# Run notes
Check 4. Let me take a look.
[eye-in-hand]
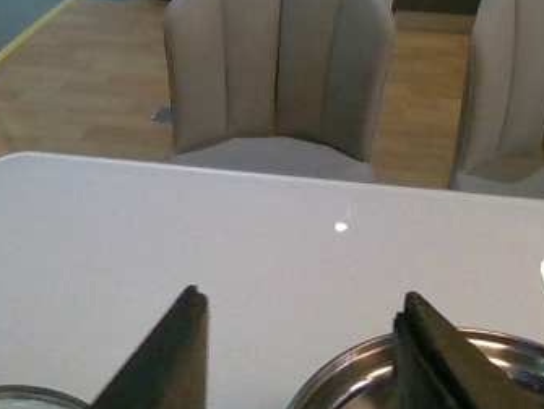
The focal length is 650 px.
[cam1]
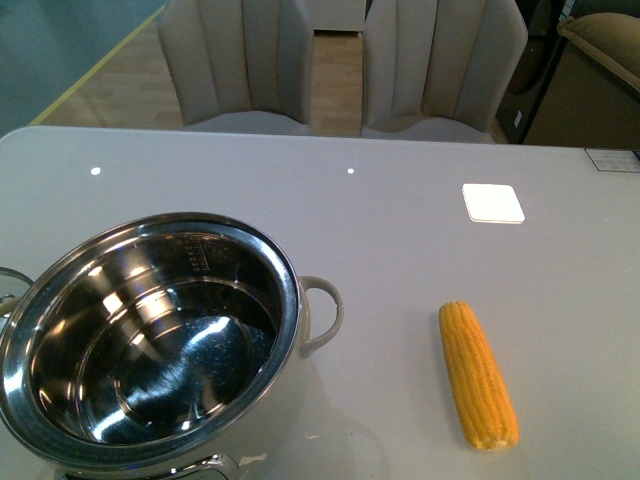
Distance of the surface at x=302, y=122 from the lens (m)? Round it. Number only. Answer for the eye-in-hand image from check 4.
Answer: 1.5
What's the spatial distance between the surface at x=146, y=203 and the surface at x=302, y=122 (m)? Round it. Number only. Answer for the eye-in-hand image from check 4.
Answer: 0.8
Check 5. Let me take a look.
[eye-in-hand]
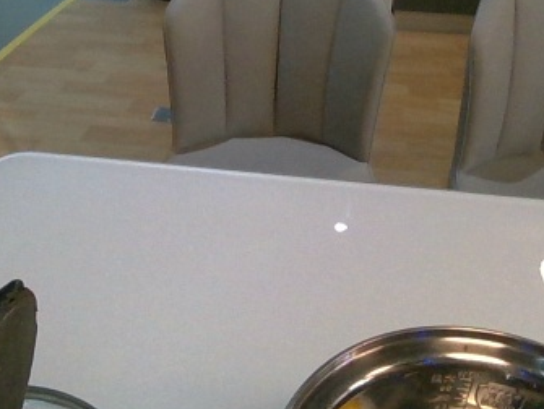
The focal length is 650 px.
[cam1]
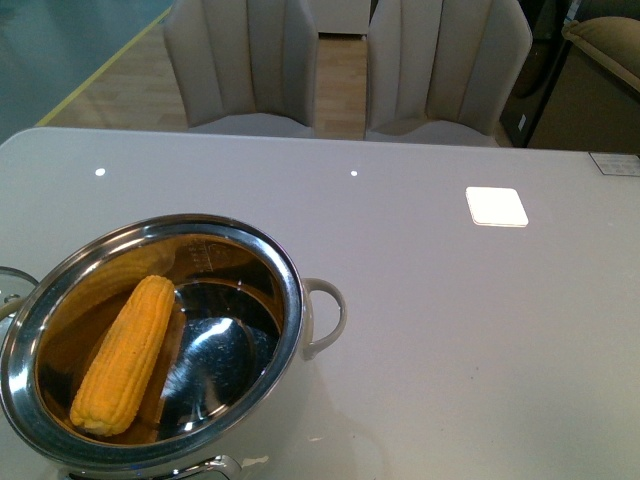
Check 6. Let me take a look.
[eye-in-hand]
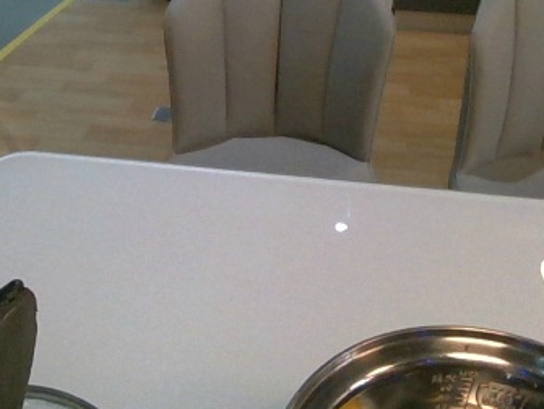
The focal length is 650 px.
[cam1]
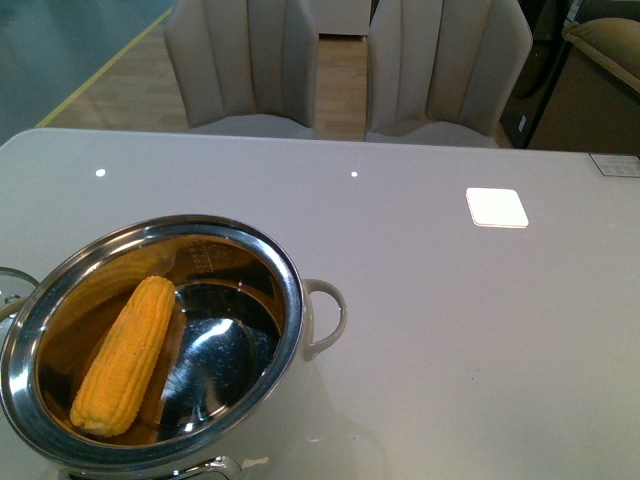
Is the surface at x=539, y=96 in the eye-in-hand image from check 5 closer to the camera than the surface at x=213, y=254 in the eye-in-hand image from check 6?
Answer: No
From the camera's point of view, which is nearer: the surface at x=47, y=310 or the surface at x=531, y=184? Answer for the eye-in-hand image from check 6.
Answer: surface at x=47, y=310
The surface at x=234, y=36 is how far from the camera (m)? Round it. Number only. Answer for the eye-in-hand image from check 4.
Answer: 1.4
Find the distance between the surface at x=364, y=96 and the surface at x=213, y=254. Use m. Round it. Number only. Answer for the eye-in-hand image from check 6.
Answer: 0.8
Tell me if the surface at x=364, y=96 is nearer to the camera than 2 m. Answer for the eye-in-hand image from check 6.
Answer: Yes
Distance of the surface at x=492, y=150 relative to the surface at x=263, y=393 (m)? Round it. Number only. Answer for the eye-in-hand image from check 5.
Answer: 1.0
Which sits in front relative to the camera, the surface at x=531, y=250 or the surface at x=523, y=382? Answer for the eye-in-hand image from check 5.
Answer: surface at x=523, y=382
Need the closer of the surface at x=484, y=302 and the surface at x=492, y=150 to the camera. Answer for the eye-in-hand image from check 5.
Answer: surface at x=484, y=302
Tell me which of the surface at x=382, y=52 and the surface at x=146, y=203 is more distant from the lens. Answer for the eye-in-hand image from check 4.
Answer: surface at x=382, y=52
